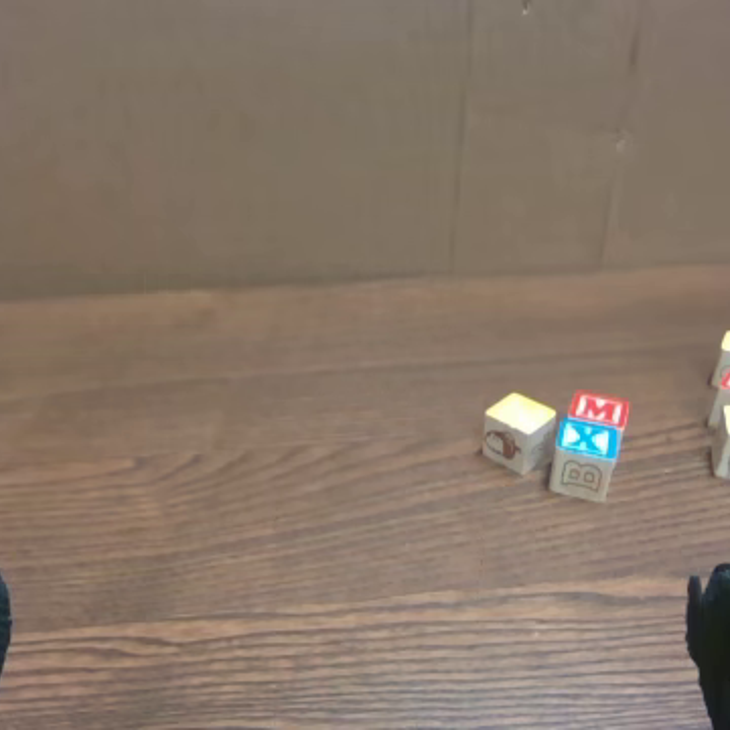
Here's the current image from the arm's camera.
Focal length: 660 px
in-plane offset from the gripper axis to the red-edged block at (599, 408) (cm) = 14.6 right; 11.4 down
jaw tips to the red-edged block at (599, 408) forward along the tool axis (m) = 0.254
